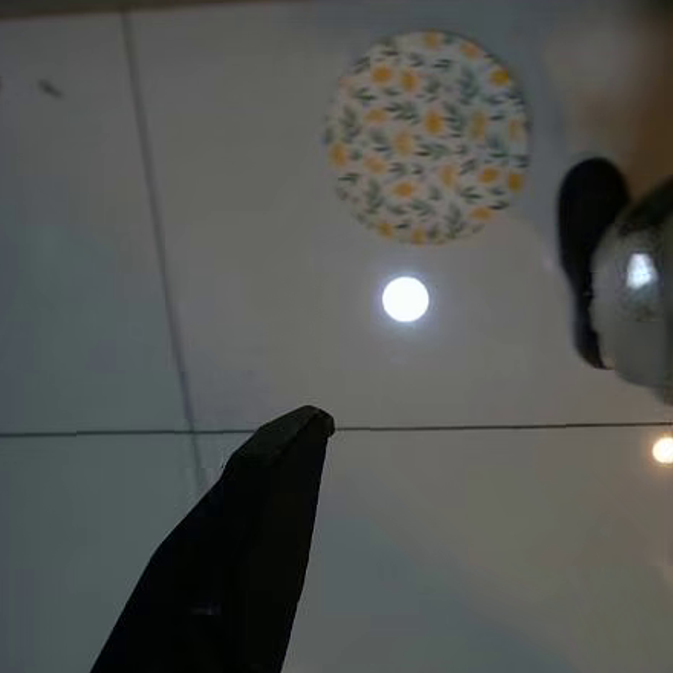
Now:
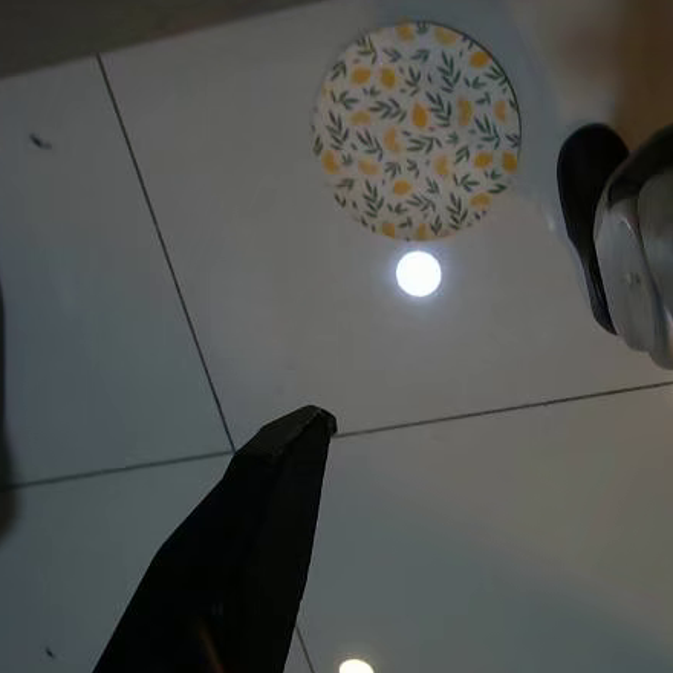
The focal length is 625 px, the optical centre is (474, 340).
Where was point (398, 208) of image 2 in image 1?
[397, 210]
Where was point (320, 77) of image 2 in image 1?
[342, 69]
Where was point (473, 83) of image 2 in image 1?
[490, 99]
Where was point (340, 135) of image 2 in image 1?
[352, 129]
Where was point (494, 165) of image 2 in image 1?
[499, 182]
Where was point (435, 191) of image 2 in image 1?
[437, 199]
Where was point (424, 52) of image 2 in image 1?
[446, 63]
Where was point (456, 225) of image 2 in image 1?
[452, 235]
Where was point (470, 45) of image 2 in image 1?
[492, 62]
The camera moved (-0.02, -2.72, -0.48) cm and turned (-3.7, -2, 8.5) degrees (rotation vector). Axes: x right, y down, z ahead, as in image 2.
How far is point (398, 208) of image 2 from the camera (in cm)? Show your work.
In image 1: (397, 210)
Lens distortion: small
With the camera's turn undone = (397, 210) rotated by (3.7, 2, -8.5) degrees = (396, 179)
Disparity in y = 179 - 208 = -29 px
Pixels from centre = 179 - 340 = -161 px
Depth = (focal length * move down - pixels from centre * move ahead) / disparity = (625 * (-2.72) - (-161) * (-0.48)) / (-29) = (-1700 - 77.28) / (-29) = -1777.28 / (-29) = 61.3 cm
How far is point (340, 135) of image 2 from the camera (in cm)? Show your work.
In image 1: (352, 129)
Lens distortion: small
With the camera's turn undone = (352, 129) rotated by (3.7, 2, -8.5) degrees = (339, 104)
Disparity in y = 104 - 135 = -31 px
Pixels from centre = 104 - 340 = -236 px
Depth = (focal length * move down - pixels from centre * move ahead) / disparity = (625 * (-2.72) - (-236) * (-0.48)) / (-31) = (-1700 - 113.28) / (-31) = -1813.28 / (-31) = 58.5 cm
